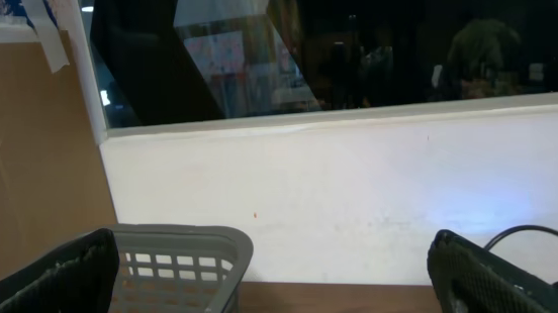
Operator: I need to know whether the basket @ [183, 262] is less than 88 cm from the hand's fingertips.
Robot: Yes
